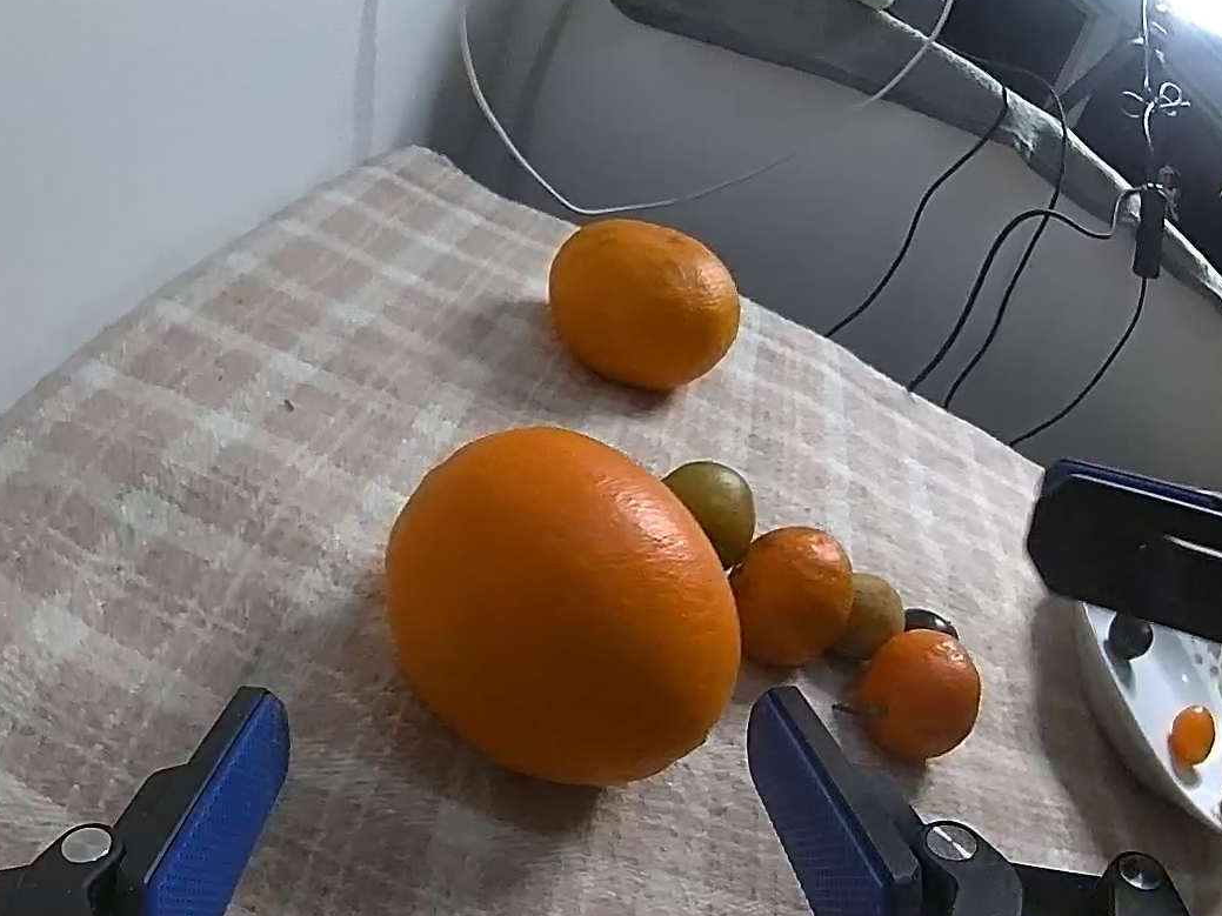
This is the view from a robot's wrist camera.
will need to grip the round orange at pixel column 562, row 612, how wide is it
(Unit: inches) 2.8 in wide.
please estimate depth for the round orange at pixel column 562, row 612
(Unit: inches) About 4.7 in.
